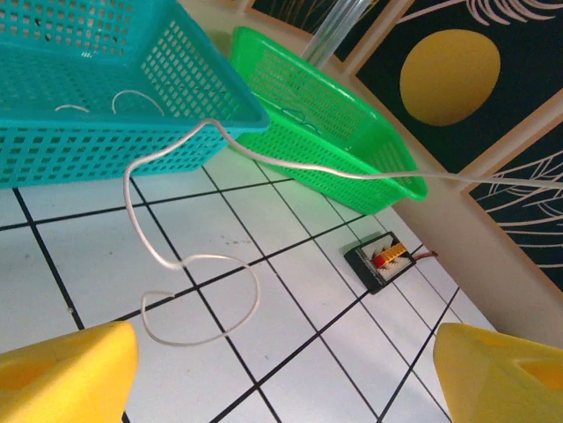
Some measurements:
(1) Camera distance of pixel (89, 314), in centimeters? Leave out the unit.
Solution: 25.2
(2) Can you tell me whether pixel (41, 57) or pixel (121, 303) is closer to the camera?
Solution: pixel (121, 303)
(3) Estimate the distance from the camera to pixel (355, 281). In centimeters, please. Leave out the unit.
Solution: 46.8
(4) Does pixel (241, 256) sit beyond the 47 cm mark from the camera?
Solution: No.
(5) Given pixel (325, 256) and pixel (416, 123), return the one closer to the camera.
Solution: pixel (325, 256)
